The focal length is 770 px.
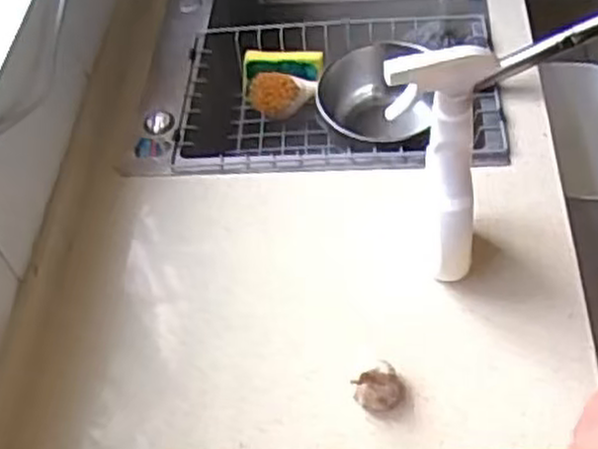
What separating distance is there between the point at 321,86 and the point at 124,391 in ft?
1.461

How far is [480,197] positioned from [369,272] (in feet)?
0.487

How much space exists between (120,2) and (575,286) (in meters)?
0.648

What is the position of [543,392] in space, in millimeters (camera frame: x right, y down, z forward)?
(218, 150, 684)

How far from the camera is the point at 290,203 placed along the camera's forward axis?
2.829 ft

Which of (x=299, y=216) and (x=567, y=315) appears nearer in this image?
(x=567, y=315)

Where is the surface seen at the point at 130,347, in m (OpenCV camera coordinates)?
(-0.164, 0.120, 0.766)

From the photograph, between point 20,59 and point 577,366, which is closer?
point 577,366

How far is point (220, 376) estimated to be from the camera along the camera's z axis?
74.4 centimetres

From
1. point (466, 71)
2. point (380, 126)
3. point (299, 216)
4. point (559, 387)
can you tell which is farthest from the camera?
point (380, 126)

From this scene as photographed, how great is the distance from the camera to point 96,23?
3.103 ft

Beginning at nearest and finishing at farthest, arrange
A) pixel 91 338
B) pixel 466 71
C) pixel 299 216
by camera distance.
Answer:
pixel 466 71 → pixel 91 338 → pixel 299 216

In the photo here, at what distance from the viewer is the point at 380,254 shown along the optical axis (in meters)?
0.816

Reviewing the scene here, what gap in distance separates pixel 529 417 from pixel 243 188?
1.286ft

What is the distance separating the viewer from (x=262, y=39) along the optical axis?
3.457ft

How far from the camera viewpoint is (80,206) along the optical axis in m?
0.843

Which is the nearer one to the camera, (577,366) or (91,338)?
(577,366)

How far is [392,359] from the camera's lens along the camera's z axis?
727 mm

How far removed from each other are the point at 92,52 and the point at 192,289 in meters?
0.334

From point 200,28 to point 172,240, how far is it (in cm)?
36.3

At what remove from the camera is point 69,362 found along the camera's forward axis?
750 mm

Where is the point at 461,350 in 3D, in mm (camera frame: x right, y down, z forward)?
(152, 118, 720)

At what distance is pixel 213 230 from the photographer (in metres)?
0.847
